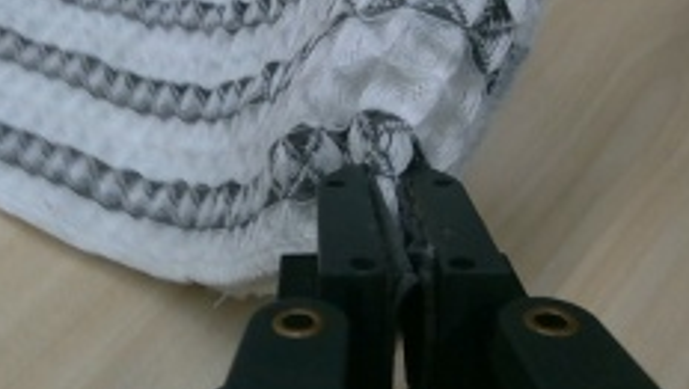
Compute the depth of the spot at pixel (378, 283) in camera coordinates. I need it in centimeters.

7.4 cm

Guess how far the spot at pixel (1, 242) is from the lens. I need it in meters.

0.191 m

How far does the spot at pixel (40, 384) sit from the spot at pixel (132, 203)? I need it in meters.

0.056 m

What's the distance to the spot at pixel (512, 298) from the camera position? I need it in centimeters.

7.5 cm

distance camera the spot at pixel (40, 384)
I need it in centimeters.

16.8 cm

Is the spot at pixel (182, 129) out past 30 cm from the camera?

no

